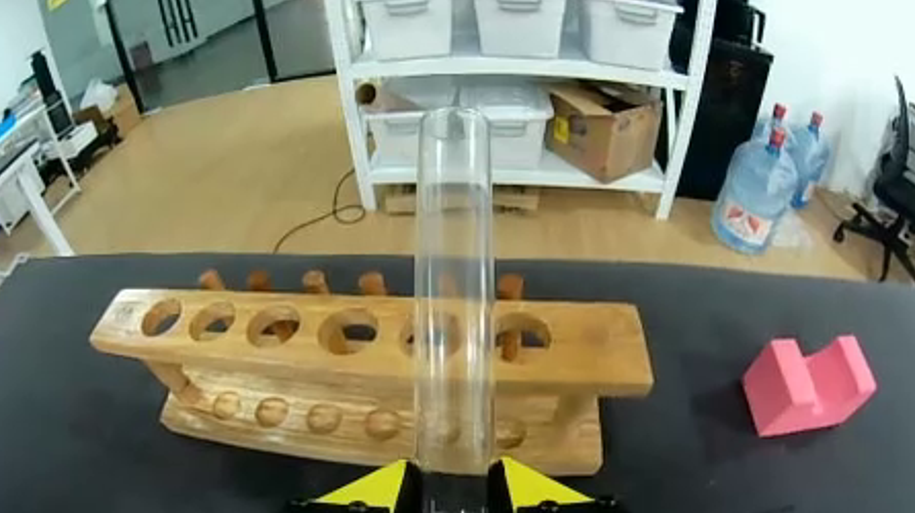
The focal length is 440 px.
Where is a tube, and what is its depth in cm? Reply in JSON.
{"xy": [452, 212], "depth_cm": 10.7}
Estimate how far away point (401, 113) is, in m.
1.324
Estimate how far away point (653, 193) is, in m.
1.604
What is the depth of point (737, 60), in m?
1.150
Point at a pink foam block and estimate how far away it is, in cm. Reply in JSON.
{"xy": [799, 392], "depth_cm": 17.4}
